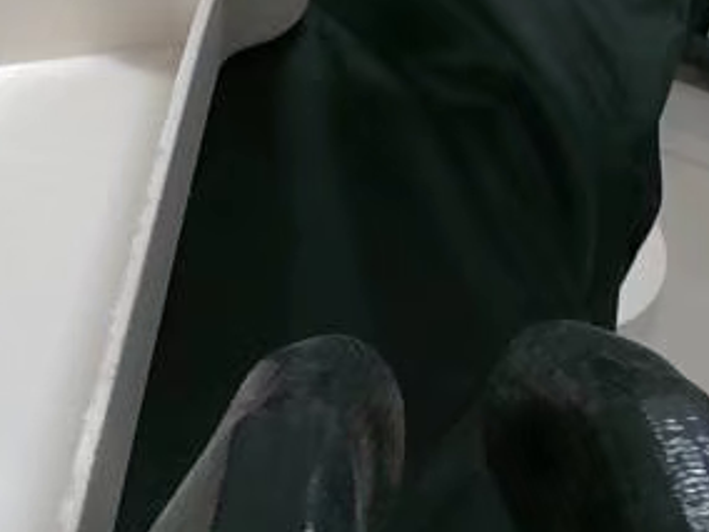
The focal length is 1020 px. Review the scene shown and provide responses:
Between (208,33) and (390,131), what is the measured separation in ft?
0.214

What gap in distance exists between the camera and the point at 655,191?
1.009 ft

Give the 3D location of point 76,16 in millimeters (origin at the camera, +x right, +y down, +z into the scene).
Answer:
(-65, -59, 242)

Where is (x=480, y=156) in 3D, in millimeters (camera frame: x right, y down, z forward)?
(34, -30, 278)

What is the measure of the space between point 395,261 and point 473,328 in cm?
2.5

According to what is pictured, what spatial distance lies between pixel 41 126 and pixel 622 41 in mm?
189

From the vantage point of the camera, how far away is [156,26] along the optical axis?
0.817 feet

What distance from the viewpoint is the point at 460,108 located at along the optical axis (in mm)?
286

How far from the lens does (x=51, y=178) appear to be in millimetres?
219

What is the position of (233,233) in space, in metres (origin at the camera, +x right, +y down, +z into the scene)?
(-0.029, -0.008, 0.243)

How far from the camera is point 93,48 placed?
248 mm

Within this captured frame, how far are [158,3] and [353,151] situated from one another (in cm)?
6.1

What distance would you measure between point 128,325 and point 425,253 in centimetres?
10.1

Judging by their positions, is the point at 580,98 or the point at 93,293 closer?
the point at 93,293

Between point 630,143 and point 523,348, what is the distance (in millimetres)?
228

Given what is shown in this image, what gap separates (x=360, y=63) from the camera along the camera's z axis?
0.952 ft

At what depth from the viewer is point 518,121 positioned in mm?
291

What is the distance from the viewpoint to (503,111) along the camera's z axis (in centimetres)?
29.1

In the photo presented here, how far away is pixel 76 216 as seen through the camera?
213mm

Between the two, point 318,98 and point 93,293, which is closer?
point 93,293

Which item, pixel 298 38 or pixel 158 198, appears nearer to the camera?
pixel 158 198
